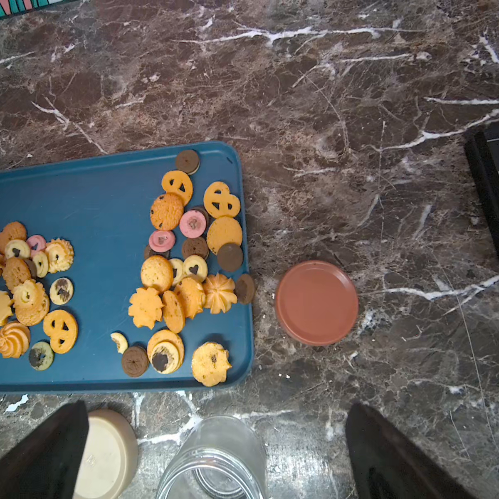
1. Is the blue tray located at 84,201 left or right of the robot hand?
left
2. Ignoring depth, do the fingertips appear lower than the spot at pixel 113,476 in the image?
No.
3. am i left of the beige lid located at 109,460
No.
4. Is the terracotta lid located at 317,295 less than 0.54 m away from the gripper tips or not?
Yes.
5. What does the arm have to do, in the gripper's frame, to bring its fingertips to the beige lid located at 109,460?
Left 0.110 m; down 0.215 m; forward 0.106 m.
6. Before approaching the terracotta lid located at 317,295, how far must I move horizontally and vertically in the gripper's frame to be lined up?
Right 0.103 m; down 0.074 m.
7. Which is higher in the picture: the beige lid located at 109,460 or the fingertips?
The fingertips.
